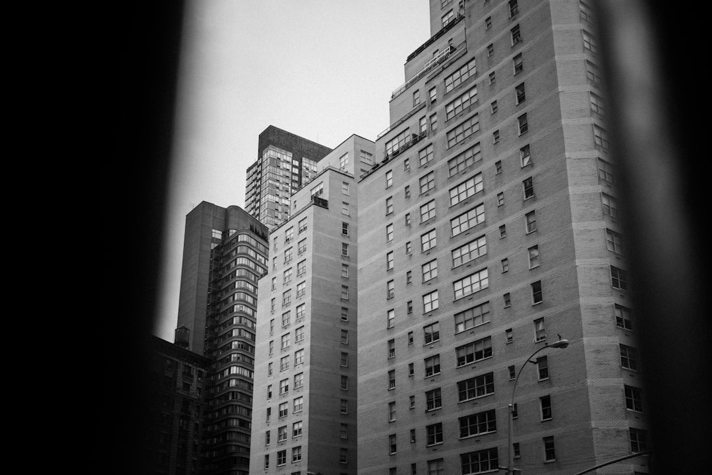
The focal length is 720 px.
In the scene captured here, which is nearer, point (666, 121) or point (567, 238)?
point (666, 121)

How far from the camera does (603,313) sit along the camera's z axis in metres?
59.8

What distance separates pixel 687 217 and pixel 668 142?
239 mm

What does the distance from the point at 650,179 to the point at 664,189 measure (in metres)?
0.05

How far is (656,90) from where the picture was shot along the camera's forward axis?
225 centimetres

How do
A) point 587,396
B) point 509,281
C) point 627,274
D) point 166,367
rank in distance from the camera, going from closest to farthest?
1. point 627,274
2. point 166,367
3. point 587,396
4. point 509,281

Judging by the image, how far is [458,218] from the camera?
77188mm

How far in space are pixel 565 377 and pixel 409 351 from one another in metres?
22.2

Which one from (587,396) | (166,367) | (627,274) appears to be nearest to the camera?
(627,274)

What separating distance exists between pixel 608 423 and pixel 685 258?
58714 mm

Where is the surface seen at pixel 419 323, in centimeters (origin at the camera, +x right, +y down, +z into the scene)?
(693, 938, 7800)

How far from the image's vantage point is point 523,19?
76562 millimetres

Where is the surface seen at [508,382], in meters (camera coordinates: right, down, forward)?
(13.86, 13.14, 65.00)

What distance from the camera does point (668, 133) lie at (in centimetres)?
223

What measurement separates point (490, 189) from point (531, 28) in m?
17.7

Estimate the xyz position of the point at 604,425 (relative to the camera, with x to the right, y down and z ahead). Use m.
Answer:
(19.39, 14.65, 55.91)

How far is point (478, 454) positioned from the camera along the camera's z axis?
2589 inches

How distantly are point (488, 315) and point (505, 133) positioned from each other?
1912 centimetres

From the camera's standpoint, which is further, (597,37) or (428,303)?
(428,303)

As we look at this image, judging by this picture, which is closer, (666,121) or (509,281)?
(666,121)

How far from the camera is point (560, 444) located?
57.9 metres

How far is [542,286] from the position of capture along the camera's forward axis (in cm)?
6431

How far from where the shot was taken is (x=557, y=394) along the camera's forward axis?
195 feet
